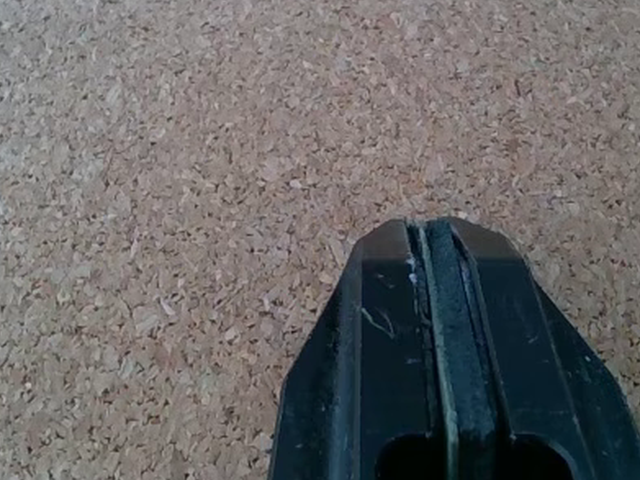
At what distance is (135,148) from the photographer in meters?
0.127

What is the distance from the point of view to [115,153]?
0.418ft

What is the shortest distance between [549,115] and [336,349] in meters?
0.073

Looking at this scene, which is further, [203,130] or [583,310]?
[203,130]

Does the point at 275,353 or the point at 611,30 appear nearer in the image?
the point at 275,353

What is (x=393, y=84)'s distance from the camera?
128 mm

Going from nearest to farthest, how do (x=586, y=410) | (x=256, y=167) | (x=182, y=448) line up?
(x=586, y=410) < (x=182, y=448) < (x=256, y=167)

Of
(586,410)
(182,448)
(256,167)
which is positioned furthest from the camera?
(256,167)

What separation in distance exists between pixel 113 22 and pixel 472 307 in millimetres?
113

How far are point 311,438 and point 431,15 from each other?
0.103m

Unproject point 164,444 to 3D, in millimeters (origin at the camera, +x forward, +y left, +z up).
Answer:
(99, 23, -30)

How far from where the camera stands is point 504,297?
0.231 feet

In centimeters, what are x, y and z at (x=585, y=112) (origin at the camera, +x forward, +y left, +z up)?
(12.0, -5.1, 2.5)

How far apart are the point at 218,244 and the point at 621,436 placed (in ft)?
0.243

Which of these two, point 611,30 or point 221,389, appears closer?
point 221,389

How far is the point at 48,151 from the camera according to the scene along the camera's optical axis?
0.425ft

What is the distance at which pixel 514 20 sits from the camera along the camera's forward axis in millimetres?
133

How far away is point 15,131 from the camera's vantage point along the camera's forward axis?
0.133m

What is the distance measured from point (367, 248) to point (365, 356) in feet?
0.080

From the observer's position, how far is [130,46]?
5.54 inches

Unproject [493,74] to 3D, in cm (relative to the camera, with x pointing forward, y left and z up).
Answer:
(12.6, -3.5, 3.3)

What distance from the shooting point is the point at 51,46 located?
0.143 metres

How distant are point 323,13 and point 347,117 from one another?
0.097ft
